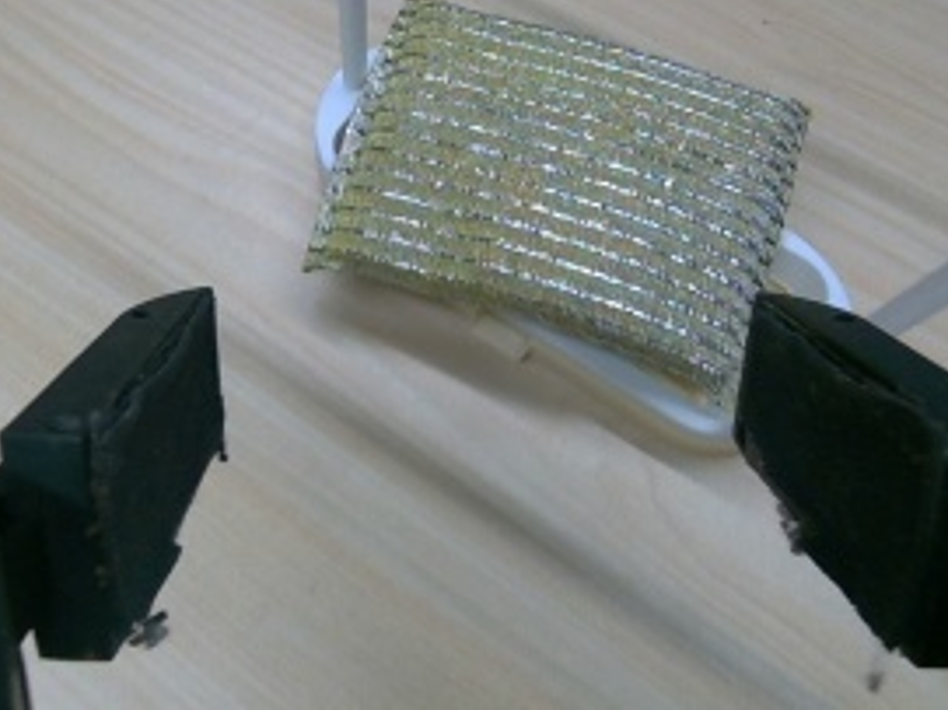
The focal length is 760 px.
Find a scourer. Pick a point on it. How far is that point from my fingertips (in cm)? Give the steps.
Where the fingertips would meet: pixel (471, 334), depth ≈ 11.2 cm
Scourer: pixel (557, 190), depth ≈ 20.4 cm
Forward = object depth - fingertip depth = 20.4 - 11.2 = 9.2 cm
Right of the fingertips ≈ 3.0 cm
Down from the fingertips ≈ -3.3 cm
Total distance = √(forward² + right² + down²) = √(9.2² + 3.0² + (-3.3)²) = 10.2 cm
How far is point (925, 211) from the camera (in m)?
0.254
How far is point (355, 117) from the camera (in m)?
0.224
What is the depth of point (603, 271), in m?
0.196
